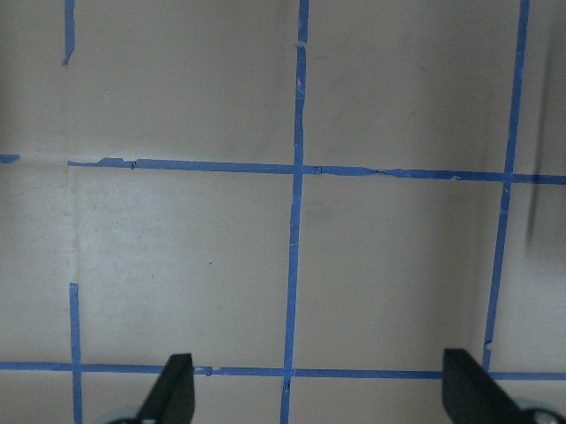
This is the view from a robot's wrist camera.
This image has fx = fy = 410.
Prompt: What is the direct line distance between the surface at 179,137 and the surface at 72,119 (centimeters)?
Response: approx. 11.4 cm

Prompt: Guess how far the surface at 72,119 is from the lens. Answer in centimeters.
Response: approx. 44.0 cm

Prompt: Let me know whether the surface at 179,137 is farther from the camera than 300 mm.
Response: yes

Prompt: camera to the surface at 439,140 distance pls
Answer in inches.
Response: approx. 18.0 in

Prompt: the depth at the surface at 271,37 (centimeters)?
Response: approx. 43.6 cm

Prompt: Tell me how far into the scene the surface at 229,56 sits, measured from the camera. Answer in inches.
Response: approx. 17.2 in

